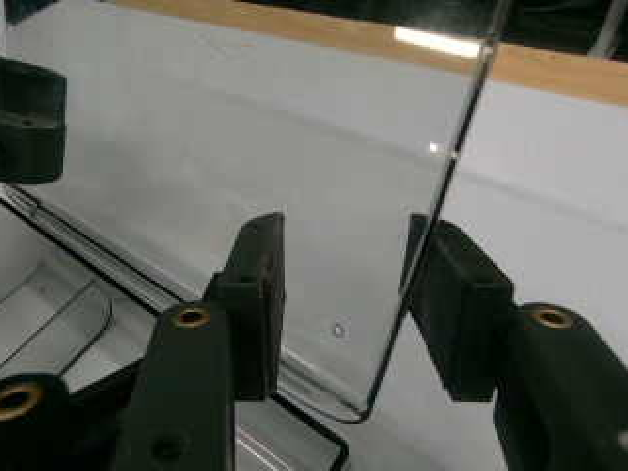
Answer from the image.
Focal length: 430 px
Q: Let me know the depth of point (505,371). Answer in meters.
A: 0.070 meters.
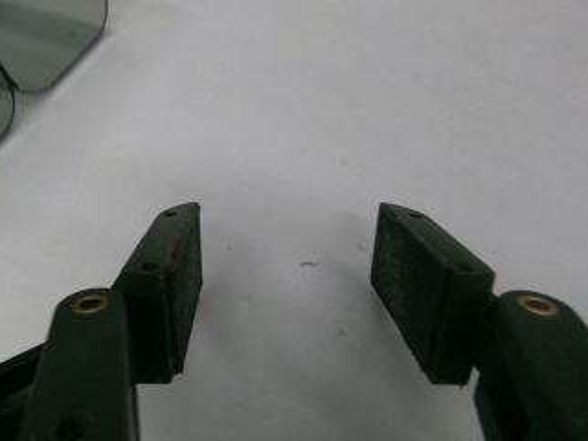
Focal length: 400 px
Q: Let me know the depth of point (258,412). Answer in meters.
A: 0.096 meters.
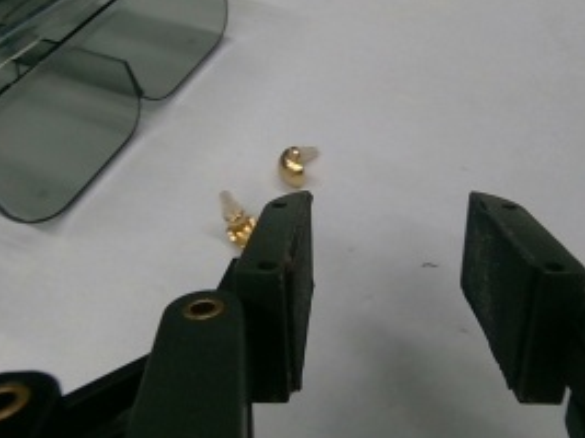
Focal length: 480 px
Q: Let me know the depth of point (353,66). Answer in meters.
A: 0.192 meters.
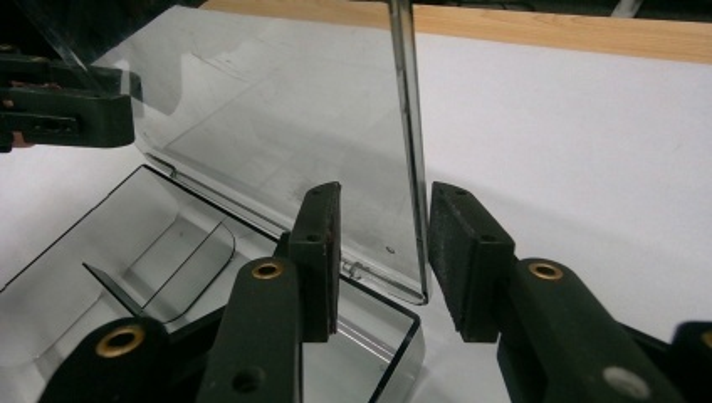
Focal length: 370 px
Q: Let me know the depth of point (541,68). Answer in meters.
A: 0.245 meters.
